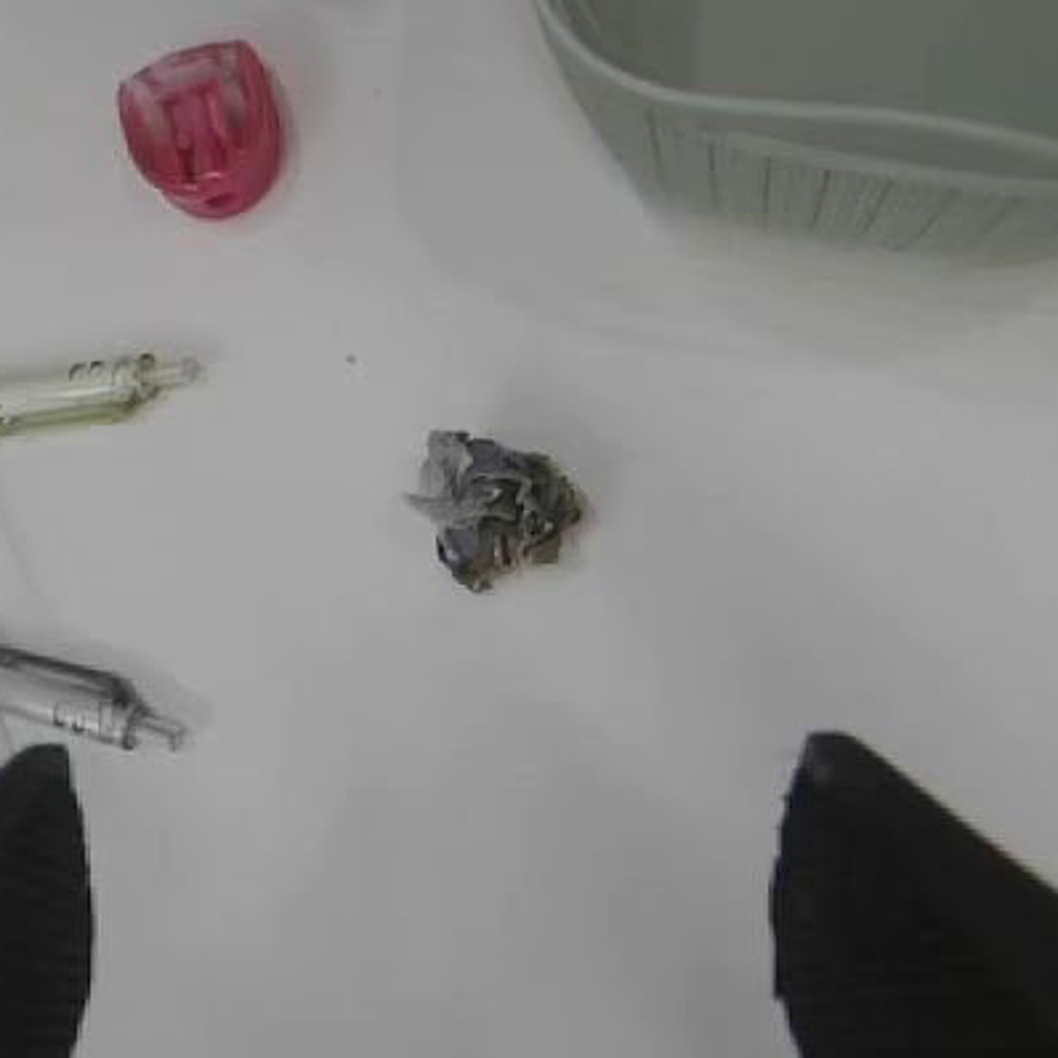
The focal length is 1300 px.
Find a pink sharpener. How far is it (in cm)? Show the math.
Pixel: (203, 126)
Endpoints: (182, 50), (227, 217)
Size in the image = sqrt((227 - 182)^2 + (217 - 50)^2) = 173 px
Physical size ≈ 4.2 cm
Distance from the camera = focal length * physical size / size in the image = 1300 * 4.2 / 173 = 31.6 cm
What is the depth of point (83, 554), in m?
0.33
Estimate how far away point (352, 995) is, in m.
0.30
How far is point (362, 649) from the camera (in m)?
0.32
